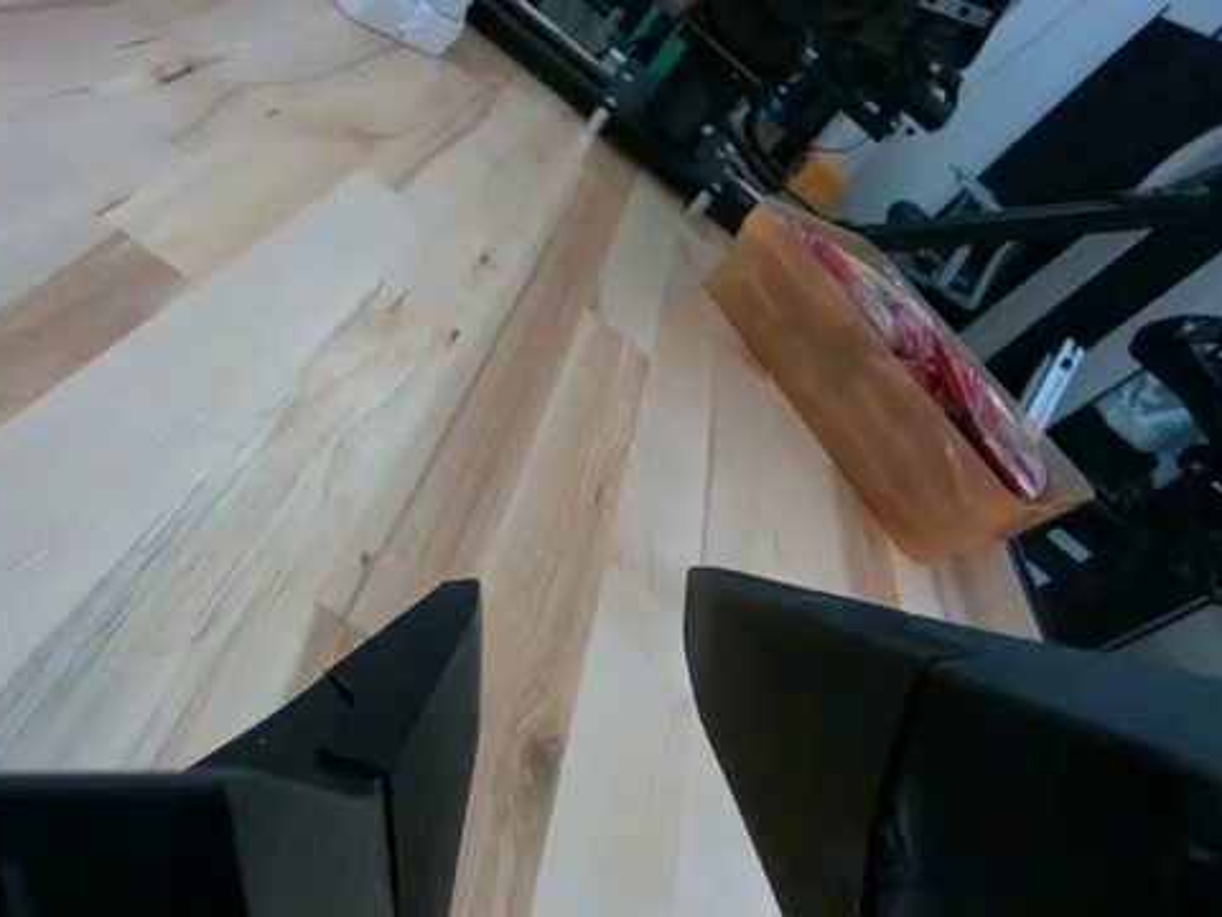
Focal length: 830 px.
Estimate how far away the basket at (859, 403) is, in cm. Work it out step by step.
Actual span ~ 25.2 cm
Opposite edges: (739, 235), (1015, 536)
Span in pixels = sqrt((1015 - 739)**2 + (536 - 235)**2) = 408 px
Depth = focal length * actual span / span in pixels = 830 * 25.2 / 408 = 51.3 cm
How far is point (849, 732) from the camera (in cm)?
6.7
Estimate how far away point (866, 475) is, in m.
0.498
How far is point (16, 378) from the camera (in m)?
0.217
